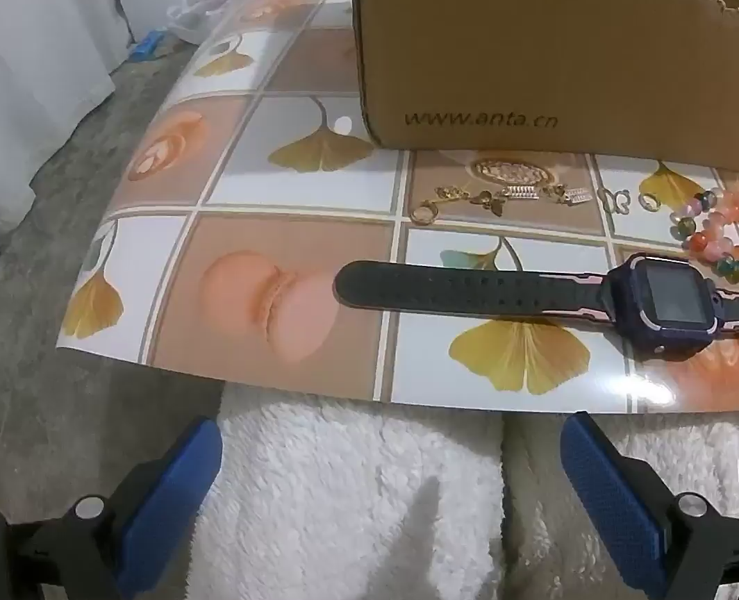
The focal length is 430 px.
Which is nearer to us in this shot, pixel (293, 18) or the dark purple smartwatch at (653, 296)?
The dark purple smartwatch at (653, 296)
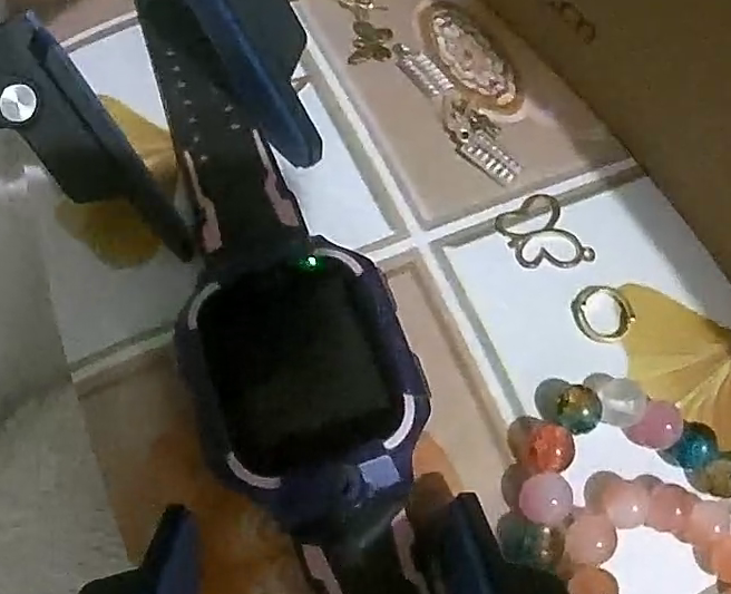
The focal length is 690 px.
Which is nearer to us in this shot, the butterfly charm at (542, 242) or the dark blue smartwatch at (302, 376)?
The dark blue smartwatch
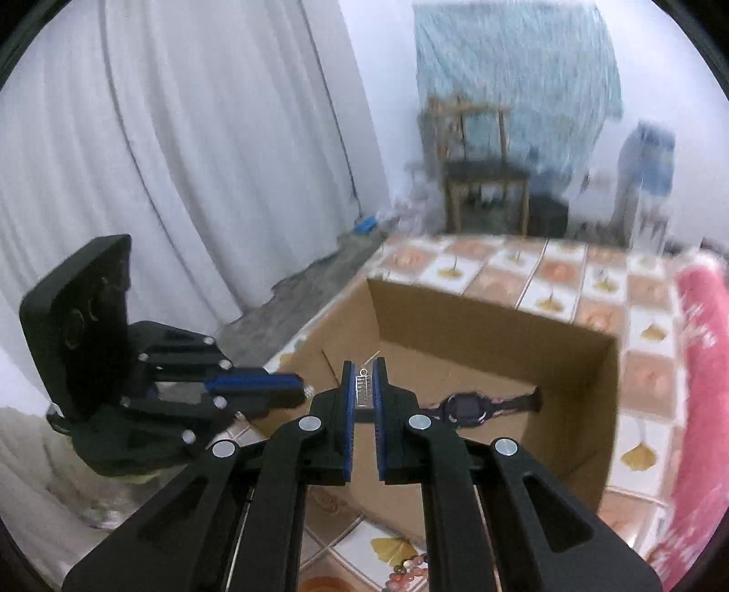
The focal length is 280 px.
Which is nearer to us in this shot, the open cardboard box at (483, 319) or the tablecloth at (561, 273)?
The open cardboard box
